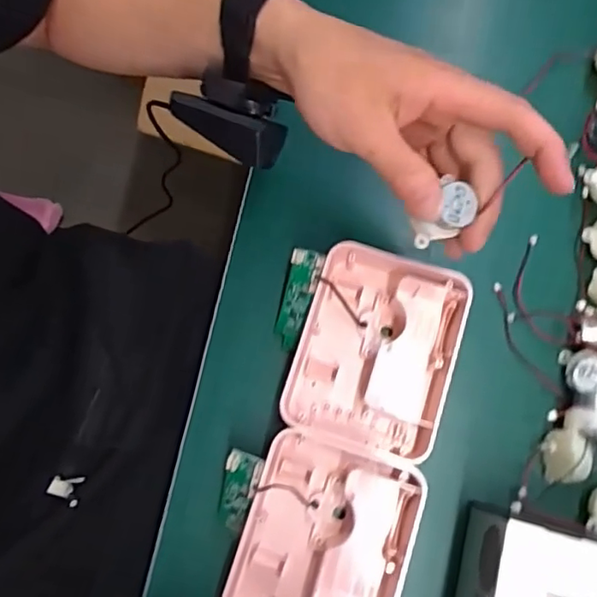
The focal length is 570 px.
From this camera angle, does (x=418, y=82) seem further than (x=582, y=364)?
No

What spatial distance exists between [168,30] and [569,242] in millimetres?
311

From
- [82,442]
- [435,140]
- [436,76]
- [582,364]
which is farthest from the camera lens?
[82,442]

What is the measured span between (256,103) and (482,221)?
0.479 feet

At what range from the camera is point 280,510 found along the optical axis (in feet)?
1.24

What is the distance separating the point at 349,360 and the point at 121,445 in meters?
0.22

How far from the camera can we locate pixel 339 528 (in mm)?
372

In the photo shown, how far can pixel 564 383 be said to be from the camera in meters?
0.39

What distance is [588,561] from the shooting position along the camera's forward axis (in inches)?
11.66

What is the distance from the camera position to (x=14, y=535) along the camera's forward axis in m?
0.47

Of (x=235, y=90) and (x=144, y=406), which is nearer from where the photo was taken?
(x=235, y=90)

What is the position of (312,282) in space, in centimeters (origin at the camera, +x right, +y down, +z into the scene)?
(0.9, -1.1, 38.2)

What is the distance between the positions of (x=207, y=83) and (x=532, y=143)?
185 mm

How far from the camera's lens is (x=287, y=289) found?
1.301 ft

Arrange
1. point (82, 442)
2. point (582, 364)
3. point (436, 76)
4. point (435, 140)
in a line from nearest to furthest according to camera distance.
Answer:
1. point (436, 76)
2. point (435, 140)
3. point (582, 364)
4. point (82, 442)

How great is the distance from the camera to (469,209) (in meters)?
0.30

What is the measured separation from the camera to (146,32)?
1.160 feet

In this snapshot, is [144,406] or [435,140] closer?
[435,140]

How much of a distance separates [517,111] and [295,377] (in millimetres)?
209

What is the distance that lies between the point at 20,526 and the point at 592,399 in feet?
1.47

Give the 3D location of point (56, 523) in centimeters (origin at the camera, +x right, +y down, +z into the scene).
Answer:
(-19.9, 18.5, 46.9)

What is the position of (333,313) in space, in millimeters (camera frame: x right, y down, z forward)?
(26, 11, 410)

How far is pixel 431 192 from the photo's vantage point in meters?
0.29
